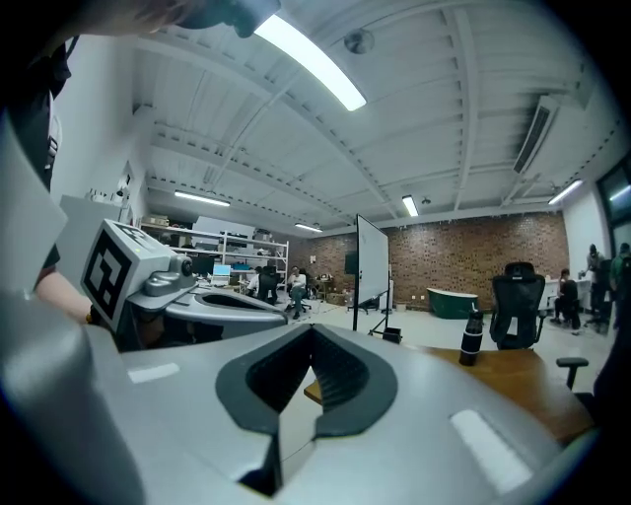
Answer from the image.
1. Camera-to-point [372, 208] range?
4.03 meters.
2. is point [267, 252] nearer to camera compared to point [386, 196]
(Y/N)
N.
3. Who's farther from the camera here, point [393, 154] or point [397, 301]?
Point [397, 301].
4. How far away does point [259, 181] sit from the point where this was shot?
2.56 meters.
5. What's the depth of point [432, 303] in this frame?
3.02 meters.
